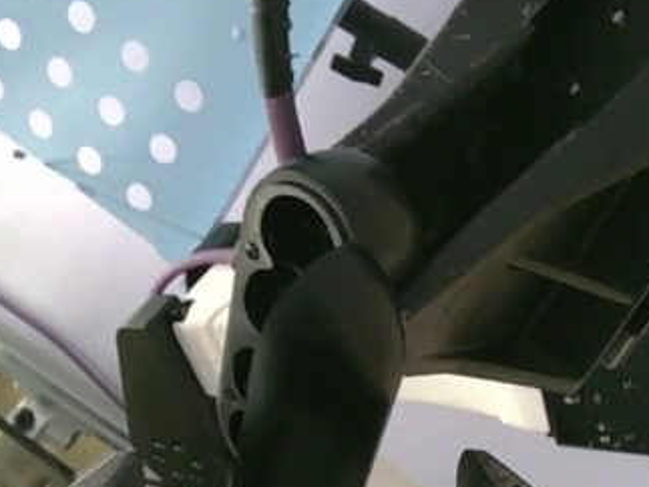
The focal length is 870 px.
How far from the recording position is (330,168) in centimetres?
13.7

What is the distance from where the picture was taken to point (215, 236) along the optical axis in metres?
0.47

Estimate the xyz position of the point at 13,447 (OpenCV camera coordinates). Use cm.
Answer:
(-29.3, 19.1, 79.9)

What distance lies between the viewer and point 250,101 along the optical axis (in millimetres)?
540

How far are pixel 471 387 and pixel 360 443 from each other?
23.4 centimetres

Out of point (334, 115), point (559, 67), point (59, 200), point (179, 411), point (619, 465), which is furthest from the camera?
point (59, 200)

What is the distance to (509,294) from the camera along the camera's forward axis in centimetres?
17.3

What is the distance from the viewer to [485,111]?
0.593 ft

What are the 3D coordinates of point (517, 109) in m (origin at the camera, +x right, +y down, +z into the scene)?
(0.041, -0.028, 0.191)

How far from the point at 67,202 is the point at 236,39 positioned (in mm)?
376

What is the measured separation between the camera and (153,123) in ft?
1.89

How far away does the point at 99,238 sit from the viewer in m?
0.84

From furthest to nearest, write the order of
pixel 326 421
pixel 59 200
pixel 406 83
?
pixel 59 200 > pixel 406 83 > pixel 326 421

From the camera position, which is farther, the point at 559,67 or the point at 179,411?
the point at 179,411

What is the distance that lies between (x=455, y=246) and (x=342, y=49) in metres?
0.45

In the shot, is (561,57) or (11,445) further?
(11,445)

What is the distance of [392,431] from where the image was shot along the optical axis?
0.81 meters

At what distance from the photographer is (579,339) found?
187 mm

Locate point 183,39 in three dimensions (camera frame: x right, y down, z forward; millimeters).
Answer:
(-86, -123, 548)

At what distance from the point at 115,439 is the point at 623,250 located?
76.3cm

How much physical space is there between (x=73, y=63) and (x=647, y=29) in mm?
464

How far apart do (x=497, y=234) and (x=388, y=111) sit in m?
0.03
